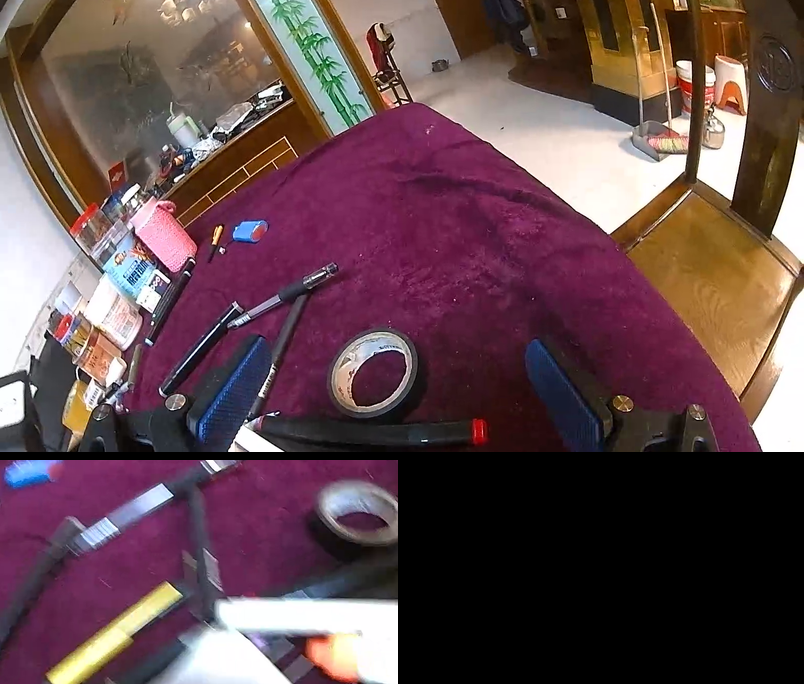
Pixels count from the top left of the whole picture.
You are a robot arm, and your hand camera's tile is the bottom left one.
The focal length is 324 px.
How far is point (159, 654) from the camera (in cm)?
15.3
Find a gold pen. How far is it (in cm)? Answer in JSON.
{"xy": [119, 638], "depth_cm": 16.3}
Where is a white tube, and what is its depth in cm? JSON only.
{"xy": [340, 618], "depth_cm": 13.7}
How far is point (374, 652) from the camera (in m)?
0.128
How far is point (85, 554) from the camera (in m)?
0.216
